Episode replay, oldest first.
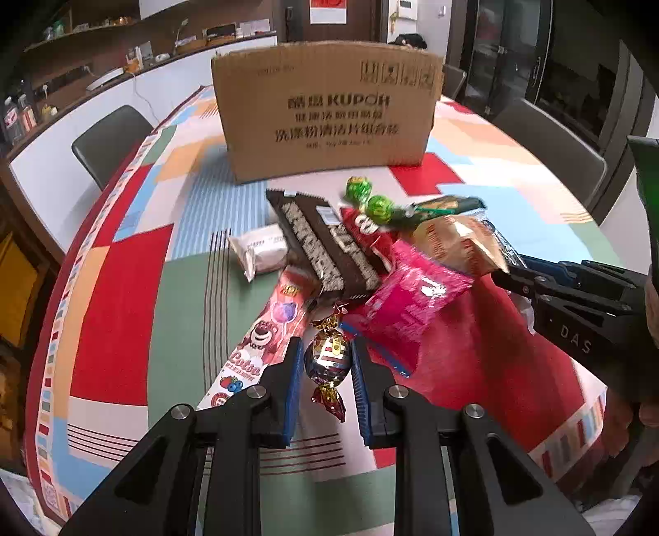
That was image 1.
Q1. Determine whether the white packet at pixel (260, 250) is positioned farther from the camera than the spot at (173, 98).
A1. no

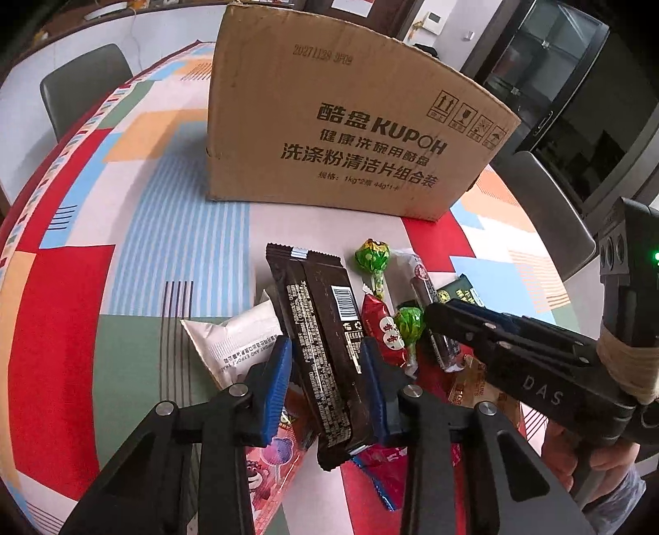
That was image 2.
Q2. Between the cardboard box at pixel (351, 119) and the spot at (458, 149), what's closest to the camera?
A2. The cardboard box at pixel (351, 119) is closer.

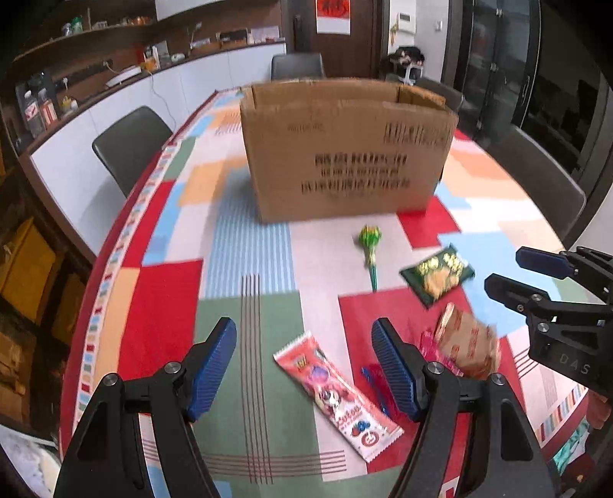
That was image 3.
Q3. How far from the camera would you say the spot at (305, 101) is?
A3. The camera is 28.2 centimeters from the spot at (305, 101).

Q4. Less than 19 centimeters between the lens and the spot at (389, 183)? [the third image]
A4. no

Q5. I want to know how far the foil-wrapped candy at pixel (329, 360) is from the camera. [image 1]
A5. 10.7 centimeters from the camera.

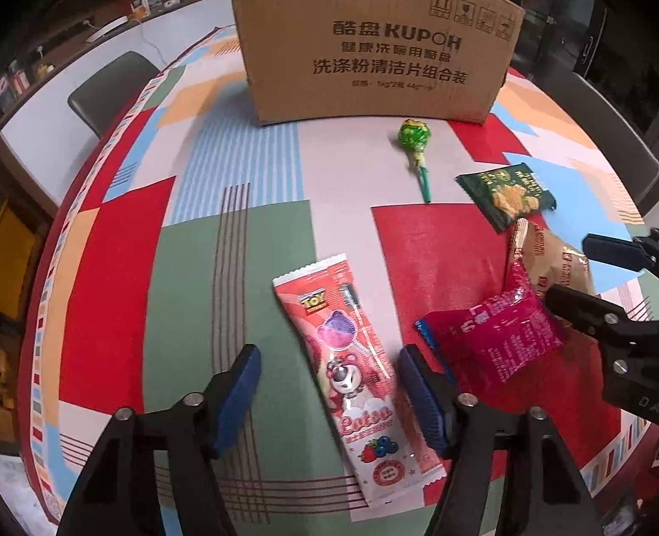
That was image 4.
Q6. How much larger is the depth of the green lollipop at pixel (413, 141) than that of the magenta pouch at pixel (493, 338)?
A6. By about 8.0 centimeters.

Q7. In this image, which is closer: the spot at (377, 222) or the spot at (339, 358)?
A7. the spot at (339, 358)

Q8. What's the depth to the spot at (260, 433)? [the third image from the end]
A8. It's roughly 6.2 centimeters from the lens.

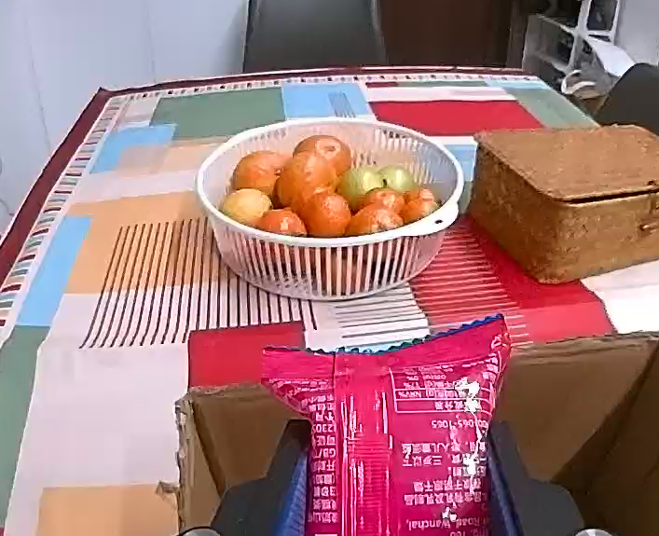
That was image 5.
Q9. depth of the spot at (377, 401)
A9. Close to 10.8 centimeters.

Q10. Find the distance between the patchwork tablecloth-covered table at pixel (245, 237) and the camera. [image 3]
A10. About 28.1 centimeters.

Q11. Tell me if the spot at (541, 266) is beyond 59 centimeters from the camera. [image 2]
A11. no

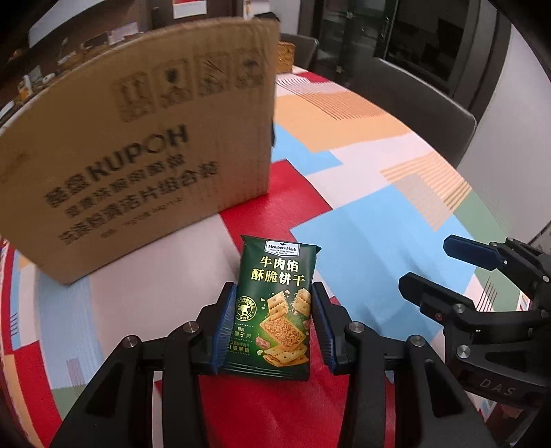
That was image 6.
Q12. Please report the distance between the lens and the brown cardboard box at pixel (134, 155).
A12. Approximately 9.4 centimeters.

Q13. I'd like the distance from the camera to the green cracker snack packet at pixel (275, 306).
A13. Maybe 10.4 centimeters.

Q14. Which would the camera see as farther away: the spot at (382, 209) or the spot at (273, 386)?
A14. Probably the spot at (382, 209).

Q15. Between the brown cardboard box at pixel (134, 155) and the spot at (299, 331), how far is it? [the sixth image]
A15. I'd say 13.2 centimeters.

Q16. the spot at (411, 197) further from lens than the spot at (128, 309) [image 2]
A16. yes

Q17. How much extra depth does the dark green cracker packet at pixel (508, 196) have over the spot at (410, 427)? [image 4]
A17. Roughly 5.2 centimeters farther from the camera.

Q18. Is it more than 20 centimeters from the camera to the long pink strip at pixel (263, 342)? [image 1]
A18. no

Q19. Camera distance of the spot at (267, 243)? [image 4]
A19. Looks like 14.8 centimeters.

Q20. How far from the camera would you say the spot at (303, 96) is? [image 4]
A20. That's 17.8 centimeters.

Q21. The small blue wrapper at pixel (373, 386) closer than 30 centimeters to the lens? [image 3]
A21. yes

